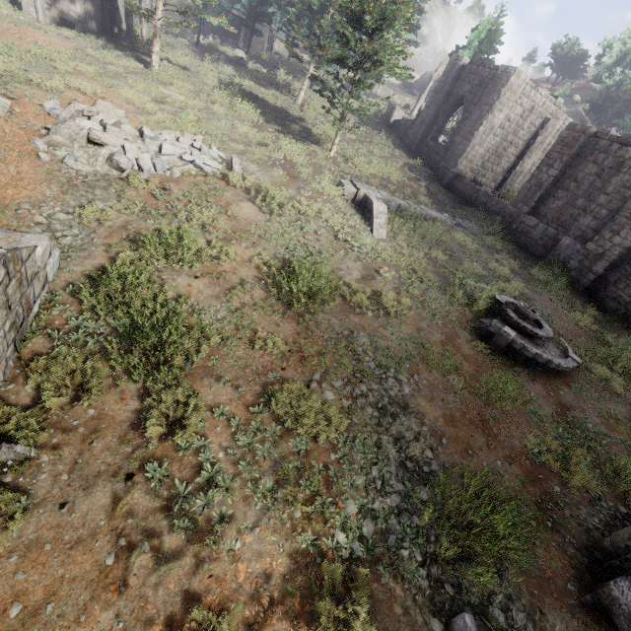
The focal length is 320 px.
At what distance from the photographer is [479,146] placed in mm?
20328

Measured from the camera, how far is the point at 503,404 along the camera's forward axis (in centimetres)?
770

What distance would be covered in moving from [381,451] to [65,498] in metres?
4.98

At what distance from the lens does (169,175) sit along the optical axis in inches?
411

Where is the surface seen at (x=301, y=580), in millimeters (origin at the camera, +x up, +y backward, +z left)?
(-3632, -4328, 196)

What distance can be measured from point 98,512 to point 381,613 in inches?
161

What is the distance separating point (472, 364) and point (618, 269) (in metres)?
10.4

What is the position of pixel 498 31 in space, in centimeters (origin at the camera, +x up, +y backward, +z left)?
(2740, -3039, -1762)

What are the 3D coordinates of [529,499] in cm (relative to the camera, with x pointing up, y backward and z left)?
(-351, -602, -409)

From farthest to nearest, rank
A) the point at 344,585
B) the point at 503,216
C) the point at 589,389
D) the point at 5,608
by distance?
the point at 503,216, the point at 589,389, the point at 344,585, the point at 5,608

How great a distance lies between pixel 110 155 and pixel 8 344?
696 cm

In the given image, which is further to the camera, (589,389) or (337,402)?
(589,389)

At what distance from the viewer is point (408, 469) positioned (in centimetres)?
596

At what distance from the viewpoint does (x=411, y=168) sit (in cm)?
2083

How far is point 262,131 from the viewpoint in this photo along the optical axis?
16.6 m

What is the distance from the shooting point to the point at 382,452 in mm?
6051

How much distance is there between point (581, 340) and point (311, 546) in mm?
11977

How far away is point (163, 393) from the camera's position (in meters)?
5.42

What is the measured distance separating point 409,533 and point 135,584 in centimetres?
392

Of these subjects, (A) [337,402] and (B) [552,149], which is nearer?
(A) [337,402]

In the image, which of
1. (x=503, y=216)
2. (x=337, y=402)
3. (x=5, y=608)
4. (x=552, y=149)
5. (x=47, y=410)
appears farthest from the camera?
(x=503, y=216)

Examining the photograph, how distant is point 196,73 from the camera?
67.7 feet

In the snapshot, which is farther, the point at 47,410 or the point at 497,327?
the point at 497,327
